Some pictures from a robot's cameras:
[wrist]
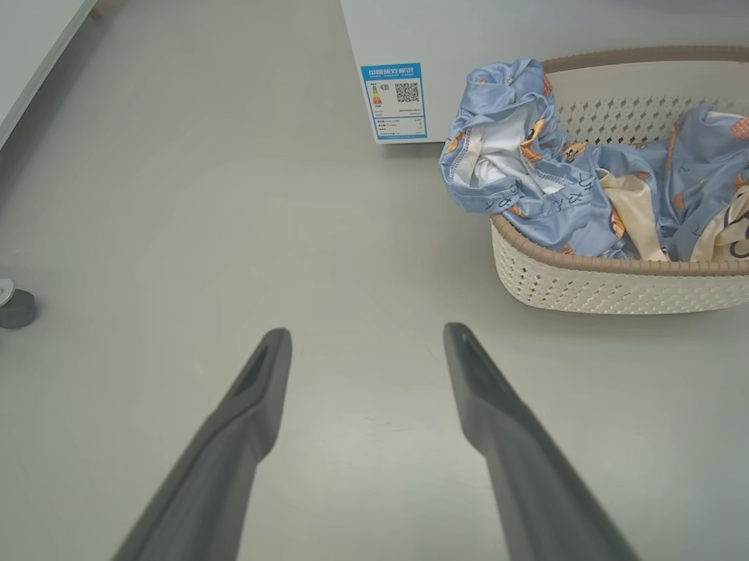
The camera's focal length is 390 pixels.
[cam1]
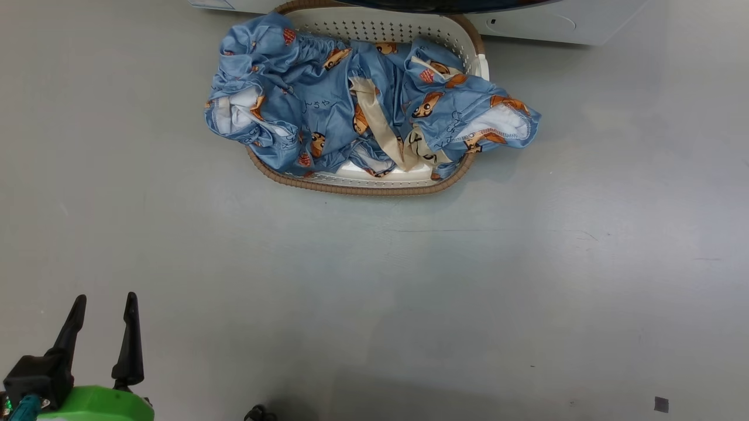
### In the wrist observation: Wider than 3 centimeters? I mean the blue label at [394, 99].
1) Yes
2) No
1

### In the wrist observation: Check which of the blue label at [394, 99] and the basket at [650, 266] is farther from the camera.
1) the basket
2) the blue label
2

